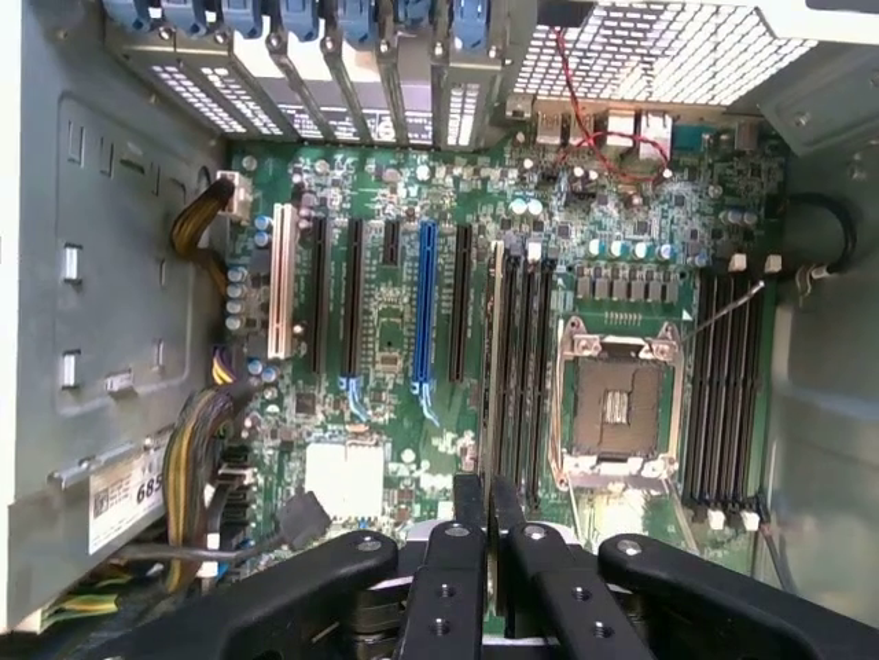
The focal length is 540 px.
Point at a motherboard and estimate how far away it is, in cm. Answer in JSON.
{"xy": [489, 312], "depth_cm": 31.2}
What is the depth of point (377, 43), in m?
0.199
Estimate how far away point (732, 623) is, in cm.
8.3
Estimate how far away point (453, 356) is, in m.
0.307
